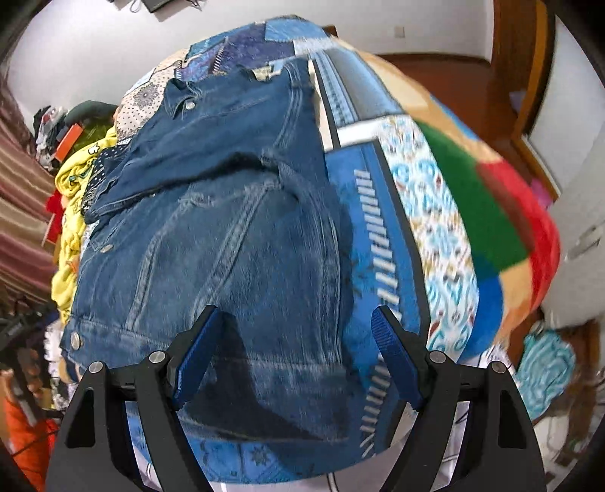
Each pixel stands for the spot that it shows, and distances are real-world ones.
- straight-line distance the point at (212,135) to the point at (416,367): 11.1 in
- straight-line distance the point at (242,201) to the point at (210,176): 3.2 in
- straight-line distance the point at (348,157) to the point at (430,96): 7.5 in
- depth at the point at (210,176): 8.8 in
